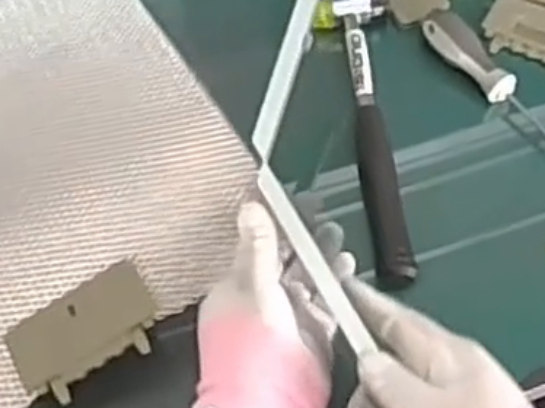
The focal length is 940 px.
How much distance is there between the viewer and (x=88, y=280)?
553 millimetres

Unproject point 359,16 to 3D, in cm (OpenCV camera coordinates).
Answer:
(6.5, -14.0, 70.1)

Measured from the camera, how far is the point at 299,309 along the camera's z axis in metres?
0.561

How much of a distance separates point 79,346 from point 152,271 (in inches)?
2.33

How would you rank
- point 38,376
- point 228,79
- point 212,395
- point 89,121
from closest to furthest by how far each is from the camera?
point 212,395 → point 38,376 → point 89,121 → point 228,79

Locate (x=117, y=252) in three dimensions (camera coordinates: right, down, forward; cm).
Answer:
(-9.3, 2.9, 56.2)

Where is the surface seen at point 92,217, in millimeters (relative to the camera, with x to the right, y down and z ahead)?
(-110, 9, 576)

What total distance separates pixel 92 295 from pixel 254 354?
11.5 centimetres

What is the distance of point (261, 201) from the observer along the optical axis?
553 millimetres

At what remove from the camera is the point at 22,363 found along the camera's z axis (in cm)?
53.7

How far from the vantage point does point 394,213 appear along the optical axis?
1.993 ft

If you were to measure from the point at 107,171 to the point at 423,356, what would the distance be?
9.17 inches

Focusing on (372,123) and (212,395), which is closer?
(212,395)

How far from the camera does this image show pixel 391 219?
60.6 cm

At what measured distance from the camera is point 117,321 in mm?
535

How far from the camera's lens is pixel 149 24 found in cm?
64.0

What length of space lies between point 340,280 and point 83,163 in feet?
0.607

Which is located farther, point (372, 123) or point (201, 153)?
point (372, 123)

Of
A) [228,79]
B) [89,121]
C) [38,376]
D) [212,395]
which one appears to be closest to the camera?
[212,395]

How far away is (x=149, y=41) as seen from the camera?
635 mm

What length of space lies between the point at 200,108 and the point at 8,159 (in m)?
0.129

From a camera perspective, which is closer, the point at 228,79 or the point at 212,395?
the point at 212,395

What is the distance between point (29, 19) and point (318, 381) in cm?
34.3
